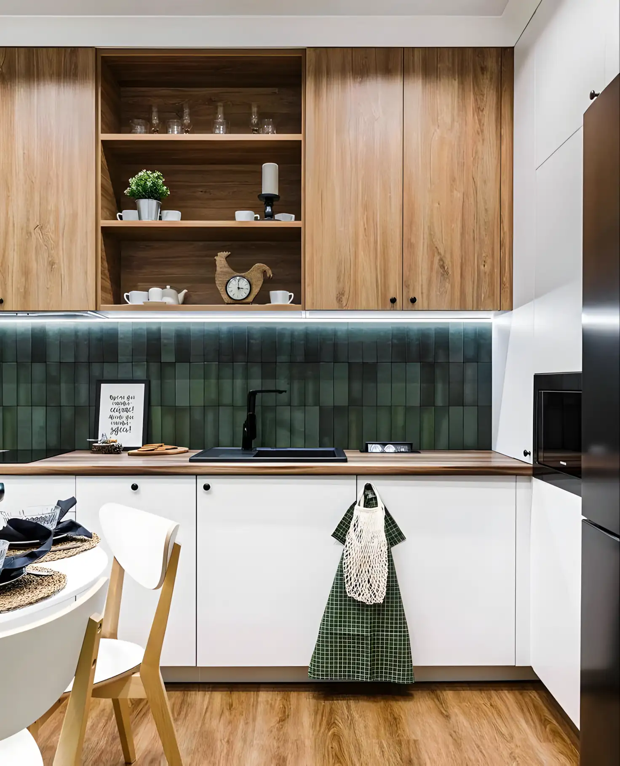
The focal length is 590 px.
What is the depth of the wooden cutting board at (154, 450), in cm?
269.1
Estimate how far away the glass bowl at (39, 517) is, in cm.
151.7
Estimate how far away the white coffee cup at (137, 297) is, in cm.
265.4
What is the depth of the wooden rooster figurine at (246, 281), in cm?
266.0
